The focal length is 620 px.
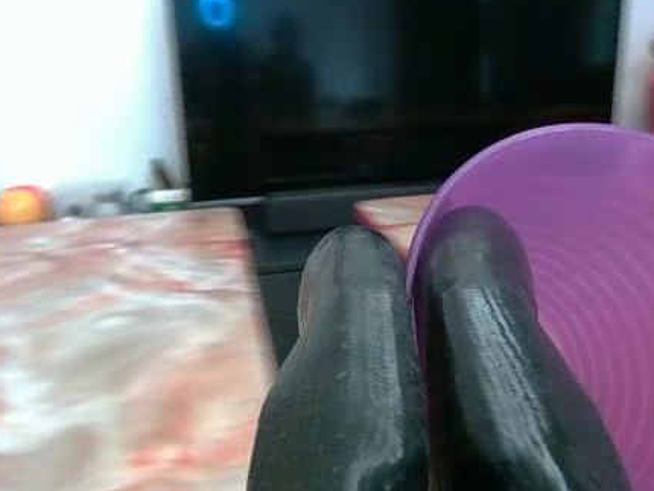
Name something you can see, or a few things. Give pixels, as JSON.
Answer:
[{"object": "dark television", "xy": [388, 43]}]

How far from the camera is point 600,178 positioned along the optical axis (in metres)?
0.12

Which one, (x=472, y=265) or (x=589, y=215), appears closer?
(x=472, y=265)

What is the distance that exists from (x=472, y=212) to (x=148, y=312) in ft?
1.66

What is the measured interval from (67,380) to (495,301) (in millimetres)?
447

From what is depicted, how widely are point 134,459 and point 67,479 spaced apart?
3.6 centimetres

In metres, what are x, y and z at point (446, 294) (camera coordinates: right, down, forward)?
(0.016, 0.006, 0.079)

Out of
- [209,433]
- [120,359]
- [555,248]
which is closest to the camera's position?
[555,248]

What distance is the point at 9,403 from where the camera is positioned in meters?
0.43

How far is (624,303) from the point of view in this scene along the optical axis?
0.426 feet

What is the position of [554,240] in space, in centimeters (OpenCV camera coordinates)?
(5.0, -0.1, 13.0)

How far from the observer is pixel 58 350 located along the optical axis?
0.50 meters

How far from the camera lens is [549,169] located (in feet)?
0.38

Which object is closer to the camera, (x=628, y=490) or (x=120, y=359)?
(x=628, y=490)

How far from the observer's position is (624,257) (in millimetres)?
127

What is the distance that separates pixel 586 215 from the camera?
125 mm

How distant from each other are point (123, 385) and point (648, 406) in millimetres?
393

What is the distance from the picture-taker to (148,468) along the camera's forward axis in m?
0.36
